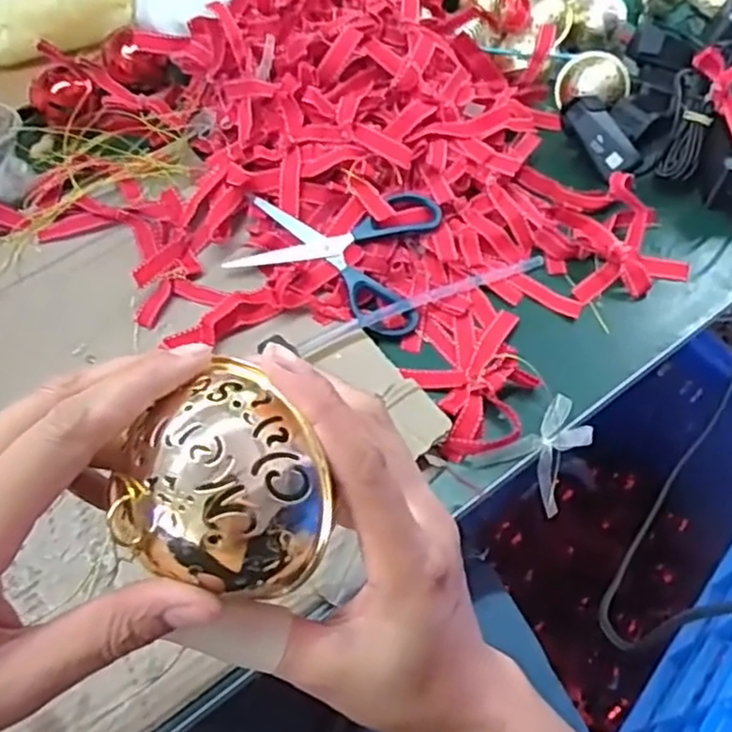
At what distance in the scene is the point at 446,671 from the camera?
0.254m

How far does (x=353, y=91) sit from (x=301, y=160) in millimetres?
74

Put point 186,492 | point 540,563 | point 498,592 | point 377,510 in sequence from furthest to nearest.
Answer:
point 540,563
point 498,592
point 377,510
point 186,492

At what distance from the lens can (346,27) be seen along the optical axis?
0.546 m

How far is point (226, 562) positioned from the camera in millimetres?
229

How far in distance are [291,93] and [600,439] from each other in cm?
83.9

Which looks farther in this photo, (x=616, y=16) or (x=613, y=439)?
(x=613, y=439)

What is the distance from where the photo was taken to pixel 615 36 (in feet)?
2.171

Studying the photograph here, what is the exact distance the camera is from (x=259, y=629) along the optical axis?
0.243m

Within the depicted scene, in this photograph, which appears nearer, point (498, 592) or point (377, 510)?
point (377, 510)

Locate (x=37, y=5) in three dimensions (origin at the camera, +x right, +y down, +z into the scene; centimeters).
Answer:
(-28.5, -31.3, 61.8)

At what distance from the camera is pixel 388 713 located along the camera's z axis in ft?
0.828

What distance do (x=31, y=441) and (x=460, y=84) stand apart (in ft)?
1.620

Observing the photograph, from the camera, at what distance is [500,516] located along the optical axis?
3.642 feet

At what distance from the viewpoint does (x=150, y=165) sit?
58.8 centimetres

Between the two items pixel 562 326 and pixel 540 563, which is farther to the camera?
pixel 540 563

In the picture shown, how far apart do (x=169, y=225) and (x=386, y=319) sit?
180 mm

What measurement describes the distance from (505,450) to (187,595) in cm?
29.4

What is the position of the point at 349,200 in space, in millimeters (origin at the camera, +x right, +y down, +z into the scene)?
(-12, -125, 537)

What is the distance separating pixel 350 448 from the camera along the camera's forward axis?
22.3 centimetres

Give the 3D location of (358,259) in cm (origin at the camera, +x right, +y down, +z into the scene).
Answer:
(-0.5, -8.0, 53.6)

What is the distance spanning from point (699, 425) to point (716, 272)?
0.494 m

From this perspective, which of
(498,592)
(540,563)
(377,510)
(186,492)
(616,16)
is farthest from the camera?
(540,563)
